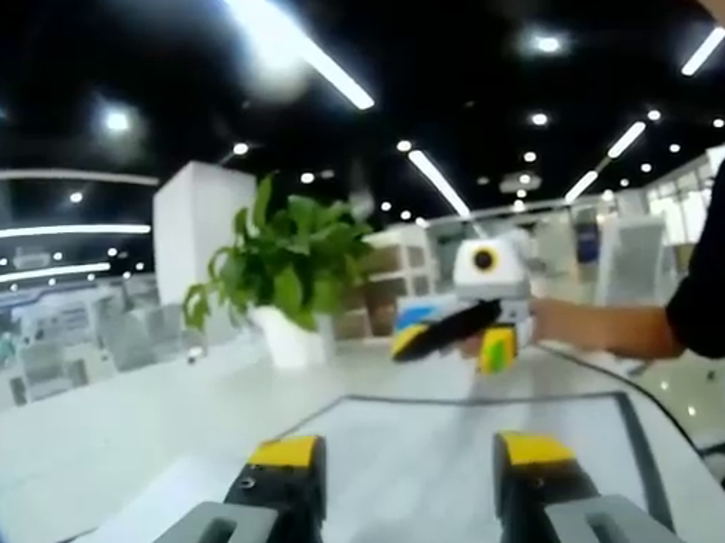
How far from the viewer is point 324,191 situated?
476.8cm

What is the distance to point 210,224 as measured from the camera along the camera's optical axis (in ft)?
9.68

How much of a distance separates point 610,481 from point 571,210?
225.86 inches

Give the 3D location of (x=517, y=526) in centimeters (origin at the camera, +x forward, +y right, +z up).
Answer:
(5.1, 3.9, -6.9)

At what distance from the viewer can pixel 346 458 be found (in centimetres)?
21.9

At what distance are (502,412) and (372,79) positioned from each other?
305.5 cm

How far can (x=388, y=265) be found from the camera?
65.7cm

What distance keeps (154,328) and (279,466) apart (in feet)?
7.15

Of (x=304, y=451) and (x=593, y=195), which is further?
(x=593, y=195)

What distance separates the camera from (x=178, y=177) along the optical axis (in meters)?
2.82

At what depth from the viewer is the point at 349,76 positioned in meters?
2.04

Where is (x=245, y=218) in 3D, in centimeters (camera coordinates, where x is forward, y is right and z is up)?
(51.5, -21.3, 9.7)

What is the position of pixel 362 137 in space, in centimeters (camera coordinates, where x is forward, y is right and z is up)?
(354.2, -4.1, 167.7)

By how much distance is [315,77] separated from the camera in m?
2.42

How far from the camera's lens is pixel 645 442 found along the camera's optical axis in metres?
0.11

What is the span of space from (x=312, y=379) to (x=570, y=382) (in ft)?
1.25

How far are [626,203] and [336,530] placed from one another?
6.29 m

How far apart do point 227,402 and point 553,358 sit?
1.575 feet

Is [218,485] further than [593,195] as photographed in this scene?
No

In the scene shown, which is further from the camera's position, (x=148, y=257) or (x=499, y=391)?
(x=148, y=257)

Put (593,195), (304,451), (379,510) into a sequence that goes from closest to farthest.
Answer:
(304,451) → (379,510) → (593,195)

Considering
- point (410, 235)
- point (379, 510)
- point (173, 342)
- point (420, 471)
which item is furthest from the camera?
point (173, 342)

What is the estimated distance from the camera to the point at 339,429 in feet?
0.90
